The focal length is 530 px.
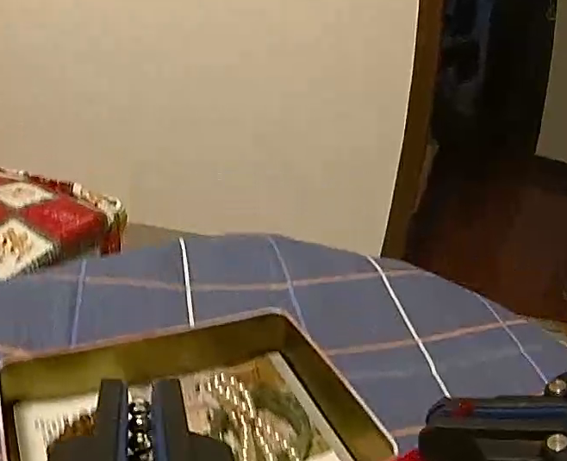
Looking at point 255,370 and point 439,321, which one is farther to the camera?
point 439,321

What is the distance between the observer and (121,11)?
51.13 inches

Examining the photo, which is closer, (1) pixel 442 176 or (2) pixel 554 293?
(2) pixel 554 293

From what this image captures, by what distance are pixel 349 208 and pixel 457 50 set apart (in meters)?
1.68

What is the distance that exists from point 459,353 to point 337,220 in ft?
3.62

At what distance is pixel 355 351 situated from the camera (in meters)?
0.41

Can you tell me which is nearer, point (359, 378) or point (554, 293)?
point (359, 378)

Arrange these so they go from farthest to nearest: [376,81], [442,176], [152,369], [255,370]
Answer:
1. [442,176]
2. [376,81]
3. [255,370]
4. [152,369]

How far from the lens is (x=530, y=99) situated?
2.74 metres

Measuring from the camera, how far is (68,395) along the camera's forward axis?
31.5 cm

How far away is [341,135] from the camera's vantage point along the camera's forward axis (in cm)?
139.9

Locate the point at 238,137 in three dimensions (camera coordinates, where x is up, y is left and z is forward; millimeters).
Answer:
(253, 118, 1431)

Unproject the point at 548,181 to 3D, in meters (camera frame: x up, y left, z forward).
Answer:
(0.295, -1.596, 2.854)

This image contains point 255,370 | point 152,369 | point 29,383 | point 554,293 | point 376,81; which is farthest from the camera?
point 554,293

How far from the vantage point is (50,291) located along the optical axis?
0.39m

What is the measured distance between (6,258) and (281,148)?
1.03 meters

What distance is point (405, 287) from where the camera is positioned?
48.7 centimetres

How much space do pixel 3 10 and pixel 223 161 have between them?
0.79 m

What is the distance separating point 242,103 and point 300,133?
171mm

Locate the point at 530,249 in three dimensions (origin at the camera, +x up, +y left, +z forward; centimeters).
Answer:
(-8.0, -132.5, 259.0)

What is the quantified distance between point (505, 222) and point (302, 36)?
182.8cm

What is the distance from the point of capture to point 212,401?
1.088ft

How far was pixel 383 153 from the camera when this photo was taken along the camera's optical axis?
55.52 inches
